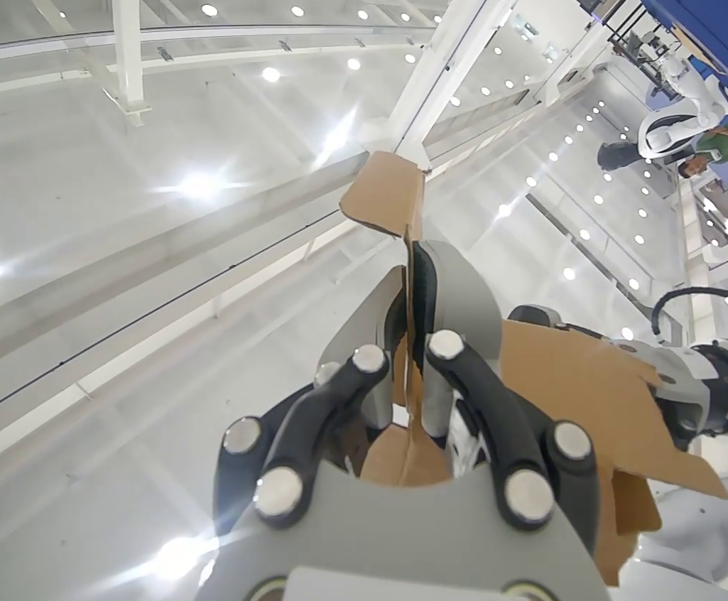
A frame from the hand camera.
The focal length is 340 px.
1. Can you tell me whether pixel [131, 271] or pixel [128, 8] is closer to the camera?
A. pixel [131, 271]
B. pixel [128, 8]
B
2. Pixel [181, 550] — depth?
A. 12.6 ft
B. 7.1 ft
C. 4.0 ft
D. 2.3 ft
A
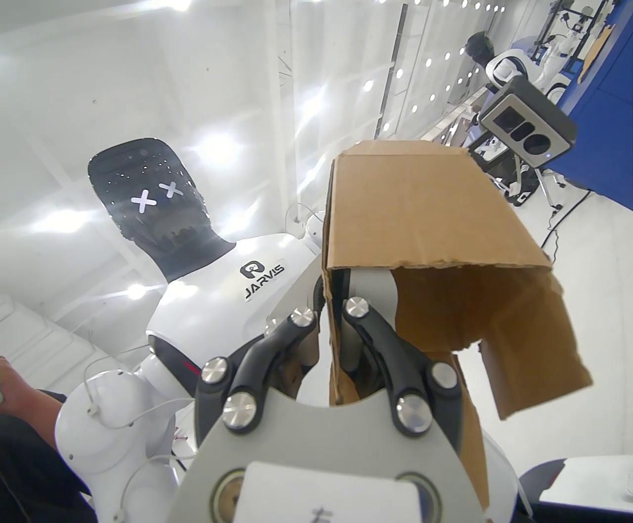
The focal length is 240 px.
3. Can you tell me whether pixel [84, 111] or pixel [235, 279] is closer to the camera?
A. pixel [235, 279]
B. pixel [84, 111]
A
4. Pixel [80, 186] — depth?
A. 10.3 ft
B. 5.2 ft
A
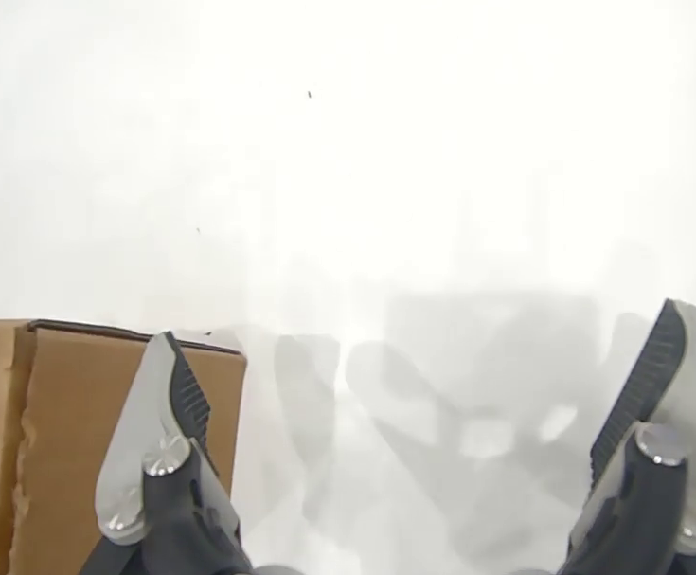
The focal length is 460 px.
5. Can you tell me whether pixel [595, 152] or pixel [334, 147] is closer to the camera?
A. pixel [334, 147]
B. pixel [595, 152]
B
6. Pixel [675, 70] — depth?
0.5 ft.
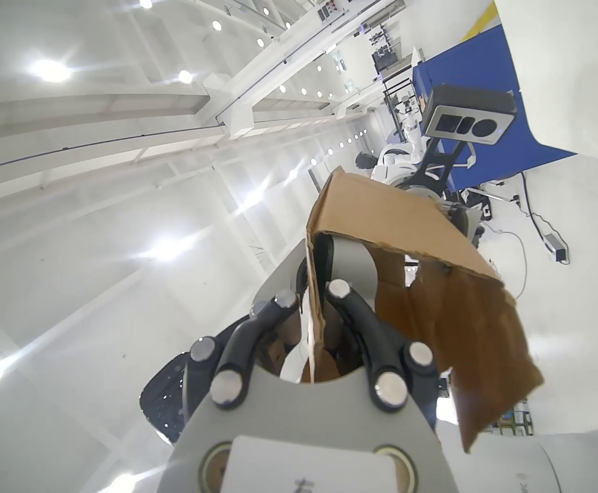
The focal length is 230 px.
7. Can you tell me whether pixel [536, 76] or pixel [124, 232] is closer to the camera?
A. pixel [536, 76]
B. pixel [124, 232]
A
8. Pixel [431, 84] — depth?
A. 1.9 ft
B. 3.1 ft
C. 0.8 ft
D. 1.2 ft
B
